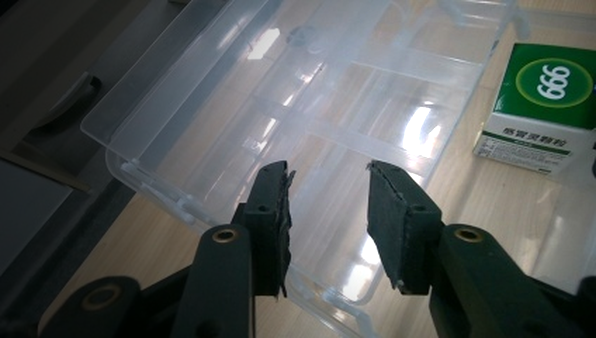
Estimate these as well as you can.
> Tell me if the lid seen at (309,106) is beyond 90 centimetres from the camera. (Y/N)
N.
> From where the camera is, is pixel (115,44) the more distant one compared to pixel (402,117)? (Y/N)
Y.
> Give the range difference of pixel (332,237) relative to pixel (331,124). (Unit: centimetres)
-5.9
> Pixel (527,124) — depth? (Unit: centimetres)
25.4
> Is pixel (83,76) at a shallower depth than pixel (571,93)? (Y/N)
N.
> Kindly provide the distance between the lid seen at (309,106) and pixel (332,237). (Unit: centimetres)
17.8
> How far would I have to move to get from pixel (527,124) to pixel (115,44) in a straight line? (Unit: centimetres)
210.3
